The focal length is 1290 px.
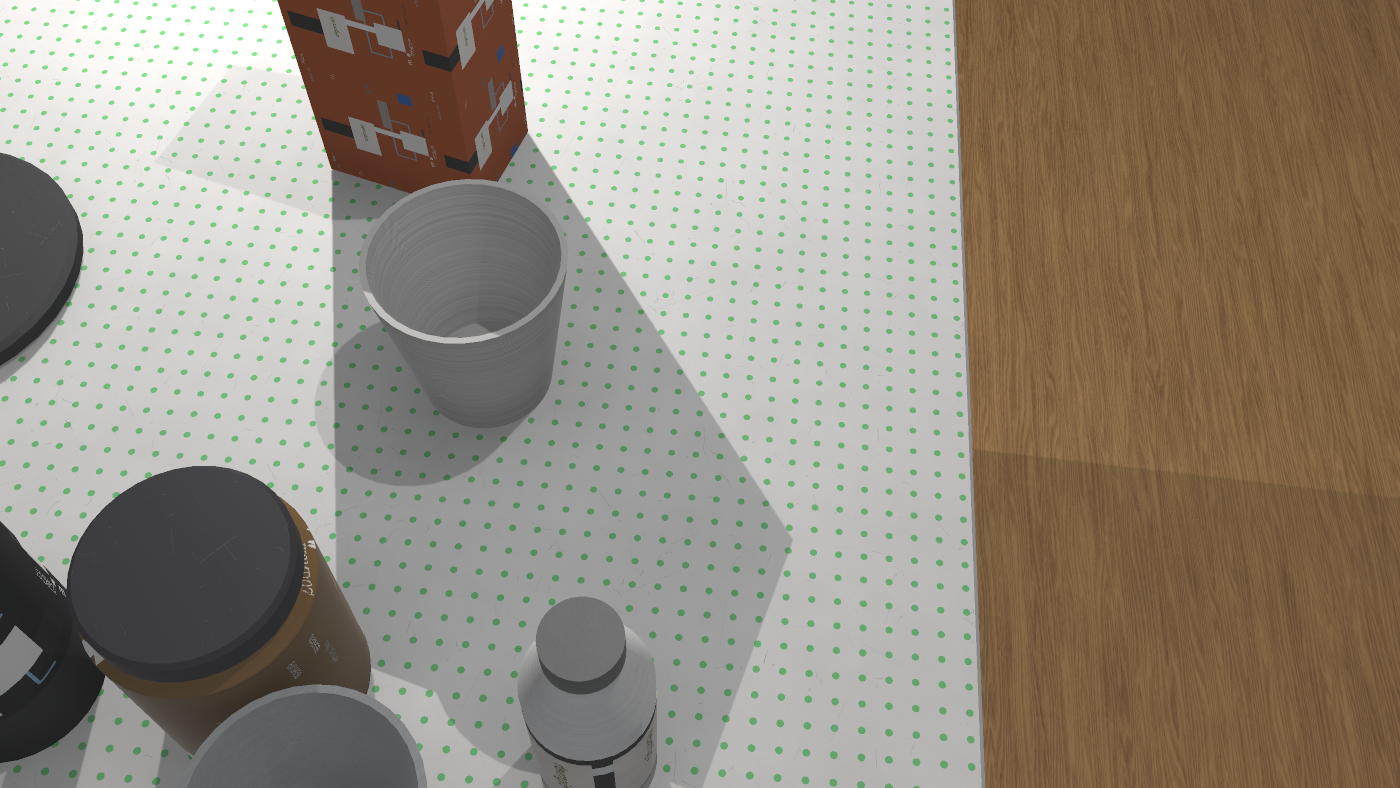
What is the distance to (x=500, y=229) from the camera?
2.009 feet

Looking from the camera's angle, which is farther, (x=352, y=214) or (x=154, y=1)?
(x=154, y=1)

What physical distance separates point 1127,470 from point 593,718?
3.757 feet

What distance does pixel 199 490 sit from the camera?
469 millimetres

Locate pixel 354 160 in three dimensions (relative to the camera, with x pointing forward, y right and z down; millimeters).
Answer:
(703, -188, -127)

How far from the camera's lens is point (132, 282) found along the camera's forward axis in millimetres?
674

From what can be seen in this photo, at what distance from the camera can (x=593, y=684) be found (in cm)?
42.9

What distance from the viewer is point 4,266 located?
0.66 metres

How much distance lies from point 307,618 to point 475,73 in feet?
0.98

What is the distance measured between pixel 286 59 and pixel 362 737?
44.5 centimetres

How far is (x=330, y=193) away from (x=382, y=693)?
290mm

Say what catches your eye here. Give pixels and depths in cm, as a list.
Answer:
- cup [470,289]: 64.3 cm

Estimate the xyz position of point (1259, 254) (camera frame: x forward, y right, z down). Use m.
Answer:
(1.636, 0.710, -0.177)

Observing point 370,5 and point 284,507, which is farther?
point 370,5

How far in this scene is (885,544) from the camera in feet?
1.98

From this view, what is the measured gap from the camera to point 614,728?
0.45m

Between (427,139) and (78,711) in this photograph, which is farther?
(427,139)

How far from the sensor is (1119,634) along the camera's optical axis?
4.459ft
